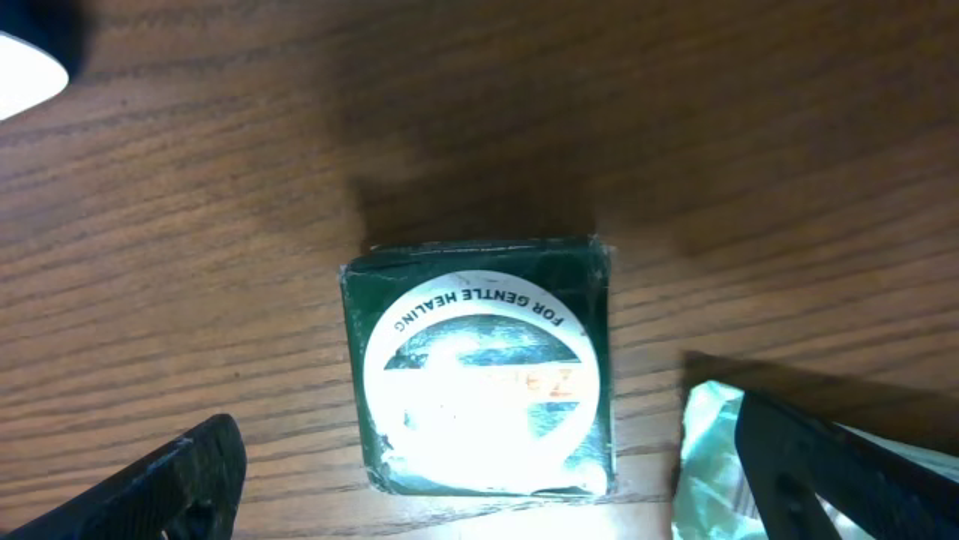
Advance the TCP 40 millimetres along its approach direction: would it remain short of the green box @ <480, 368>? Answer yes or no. No.
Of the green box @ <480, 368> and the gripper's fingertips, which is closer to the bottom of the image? The gripper's fingertips are nearer the bottom of the image than the green box @ <480, 368>.
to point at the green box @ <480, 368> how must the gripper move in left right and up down Move 1 millimetre right and 5 millimetres up.
